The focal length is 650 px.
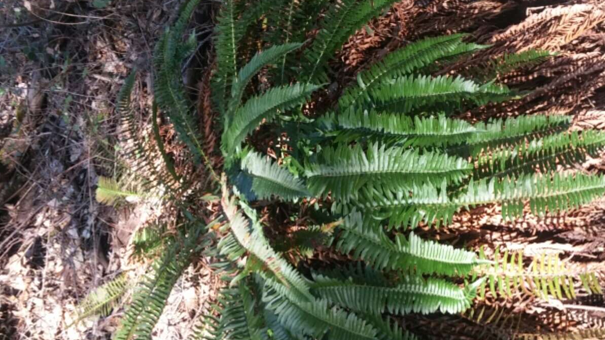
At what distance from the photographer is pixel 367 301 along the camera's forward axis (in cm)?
214

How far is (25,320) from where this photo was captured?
3563 mm

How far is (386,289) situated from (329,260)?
43cm

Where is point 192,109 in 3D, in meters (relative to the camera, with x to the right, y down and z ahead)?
(-0.49, -0.27, 2.97)

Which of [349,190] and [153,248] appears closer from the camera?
[349,190]

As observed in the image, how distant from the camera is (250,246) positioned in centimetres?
220

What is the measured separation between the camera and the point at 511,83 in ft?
8.38

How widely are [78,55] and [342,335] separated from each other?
7.53 feet

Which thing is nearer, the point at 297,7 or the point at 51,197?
the point at 297,7

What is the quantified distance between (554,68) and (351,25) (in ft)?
2.75

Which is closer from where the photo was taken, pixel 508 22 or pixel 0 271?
pixel 508 22

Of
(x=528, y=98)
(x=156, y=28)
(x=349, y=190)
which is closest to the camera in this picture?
(x=349, y=190)

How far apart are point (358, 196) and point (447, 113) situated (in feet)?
1.70

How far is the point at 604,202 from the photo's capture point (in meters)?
2.44

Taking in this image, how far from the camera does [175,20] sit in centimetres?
321

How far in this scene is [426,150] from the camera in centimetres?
223

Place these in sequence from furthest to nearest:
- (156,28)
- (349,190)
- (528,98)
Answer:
1. (156,28)
2. (528,98)
3. (349,190)

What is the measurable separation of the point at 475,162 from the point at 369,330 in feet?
2.25

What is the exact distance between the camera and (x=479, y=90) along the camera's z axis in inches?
87.6

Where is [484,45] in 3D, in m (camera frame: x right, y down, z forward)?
(0.69, -0.47, 2.38)

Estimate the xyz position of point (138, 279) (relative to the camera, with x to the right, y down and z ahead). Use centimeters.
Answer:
(-72, 49, 295)

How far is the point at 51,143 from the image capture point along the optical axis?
360 centimetres

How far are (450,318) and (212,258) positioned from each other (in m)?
0.96
